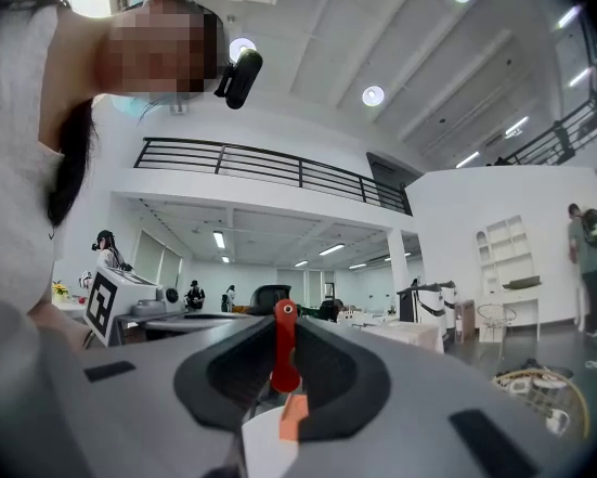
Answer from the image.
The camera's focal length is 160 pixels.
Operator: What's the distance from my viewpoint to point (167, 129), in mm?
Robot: Roughly 2278 mm
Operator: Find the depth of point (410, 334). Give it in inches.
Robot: Roughly 47.1 in
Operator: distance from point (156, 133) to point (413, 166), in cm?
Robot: Roughly 729.5 cm
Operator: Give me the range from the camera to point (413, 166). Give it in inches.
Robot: Roughly 192.0 in
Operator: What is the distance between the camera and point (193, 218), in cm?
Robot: Roughly 305.0 cm
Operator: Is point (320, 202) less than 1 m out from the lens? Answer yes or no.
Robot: No
